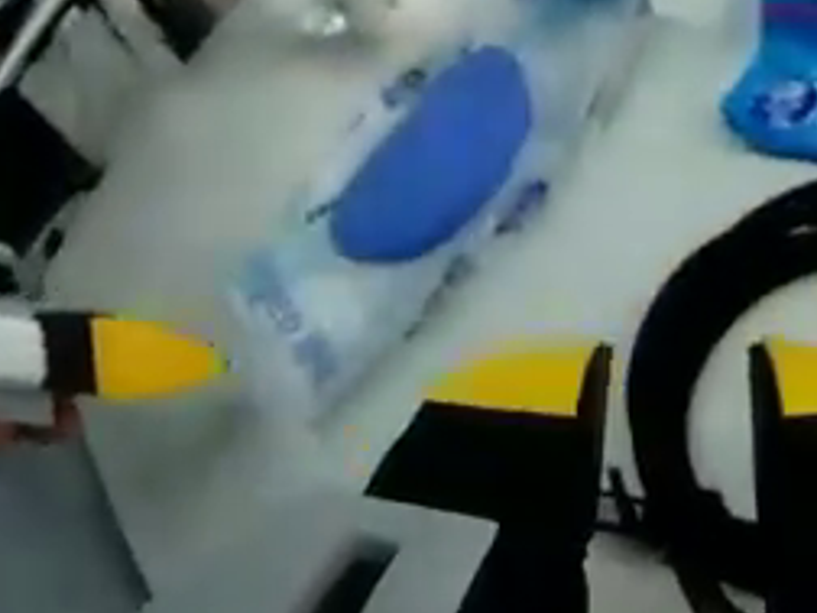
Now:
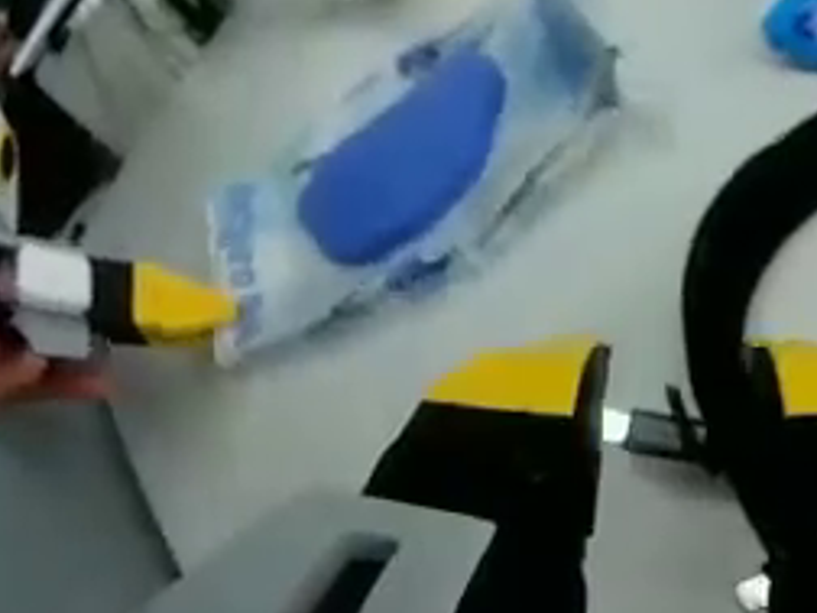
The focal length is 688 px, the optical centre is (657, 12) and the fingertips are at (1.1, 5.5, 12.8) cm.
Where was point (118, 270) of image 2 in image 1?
[75, 325]
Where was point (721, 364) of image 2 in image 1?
[665, 446]
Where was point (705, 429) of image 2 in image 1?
[643, 508]
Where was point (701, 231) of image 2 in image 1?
[649, 315]
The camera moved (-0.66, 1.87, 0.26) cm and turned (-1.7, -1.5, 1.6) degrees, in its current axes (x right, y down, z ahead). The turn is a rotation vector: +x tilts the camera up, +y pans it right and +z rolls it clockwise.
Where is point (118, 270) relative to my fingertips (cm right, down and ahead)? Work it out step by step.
Same point in image 1: (75, 325)
Lens distortion: too large to triangulate
Estimated depth ≈ 18.7 cm
Right of the camera ≈ -20.5 cm
Down from the camera ≈ 9.8 cm
From the fingertips = (right, down, depth) − fingertips = (-20.5, 9.8, 18.7) − (1.1, 5.5, 12.8) = (-21.6, 4.3, 5.9) cm
Between the fingers? no
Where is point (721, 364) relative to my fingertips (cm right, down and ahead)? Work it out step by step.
Same point in image 1: (665, 446)
Lens distortion: too large to triangulate
Estimated depth ≈ 14.3 cm
Right of the camera ≈ 1.5 cm
Down from the camera ≈ 8.1 cm
From the fingertips = (right, down, depth) − fingertips = (1.5, 8.1, 14.3) − (1.1, 5.5, 12.8) = (0.4, 2.6, 1.5) cm
Between the fingers? no
